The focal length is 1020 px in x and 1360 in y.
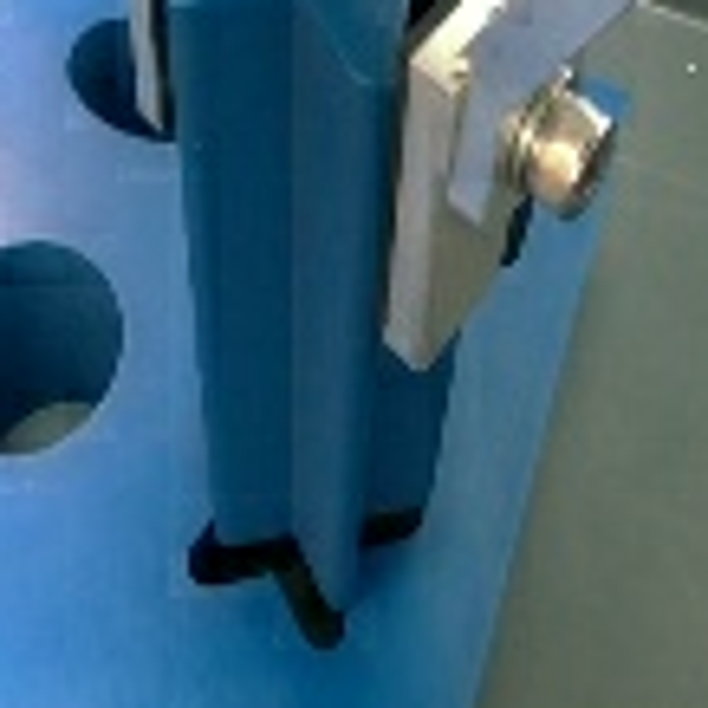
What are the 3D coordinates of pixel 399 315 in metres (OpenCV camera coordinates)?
(0.005, -0.004, 0.126)

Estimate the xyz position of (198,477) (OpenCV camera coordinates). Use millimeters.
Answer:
(-31, 19, 201)

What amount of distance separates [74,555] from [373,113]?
110mm

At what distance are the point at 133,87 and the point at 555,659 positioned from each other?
15.4cm

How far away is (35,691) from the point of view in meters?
0.18

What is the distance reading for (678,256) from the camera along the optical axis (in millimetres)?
299

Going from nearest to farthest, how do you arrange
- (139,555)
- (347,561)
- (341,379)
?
(341,379) → (347,561) → (139,555)

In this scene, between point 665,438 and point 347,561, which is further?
point 665,438

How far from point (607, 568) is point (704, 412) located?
47 millimetres

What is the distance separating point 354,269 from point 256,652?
0.08m

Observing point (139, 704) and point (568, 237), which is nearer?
point (139, 704)

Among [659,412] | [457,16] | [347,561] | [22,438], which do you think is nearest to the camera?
[457,16]

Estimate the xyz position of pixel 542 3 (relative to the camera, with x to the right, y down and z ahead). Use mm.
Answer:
(18, -26, 103)

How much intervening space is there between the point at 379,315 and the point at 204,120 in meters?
0.03

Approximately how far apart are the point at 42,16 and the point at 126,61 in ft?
0.08

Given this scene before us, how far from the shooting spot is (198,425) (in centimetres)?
20.6

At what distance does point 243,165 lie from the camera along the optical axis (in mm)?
126

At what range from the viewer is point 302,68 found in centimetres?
11.7

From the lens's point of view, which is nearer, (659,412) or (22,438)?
(22,438)

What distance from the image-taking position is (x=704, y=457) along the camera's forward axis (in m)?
0.27

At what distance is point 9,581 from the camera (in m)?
0.19

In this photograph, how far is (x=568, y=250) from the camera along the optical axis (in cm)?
23.4

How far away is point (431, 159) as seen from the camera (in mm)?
107
